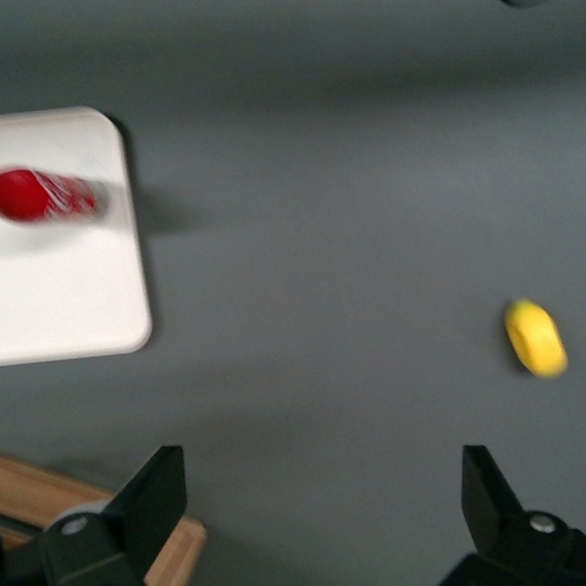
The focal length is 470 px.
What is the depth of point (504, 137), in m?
0.523
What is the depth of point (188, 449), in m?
0.561
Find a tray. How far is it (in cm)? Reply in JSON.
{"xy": [38, 294], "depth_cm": 52.3}
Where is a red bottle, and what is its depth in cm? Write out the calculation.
Location: (29, 195)
Edges: (28, 169), (28, 222)
Apparent size = 222 - 169 = 53 px
Physical size ≈ 4.5 cm
Distance from the camera = focal length · physical size / apparent size = 470 · 4.5 / 53 = 39.9 cm
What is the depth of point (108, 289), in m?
0.527
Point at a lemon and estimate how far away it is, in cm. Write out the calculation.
Location: (536, 338)
Edges: (519, 299), (550, 378)
Apparent size = √((550 - 519)² + (378 - 299)²) = 85 px
Physical size ≈ 8.9 cm
Distance from the camera = focal length · physical size / apparent size = 470 · 8.9 / 85 = 49.2 cm
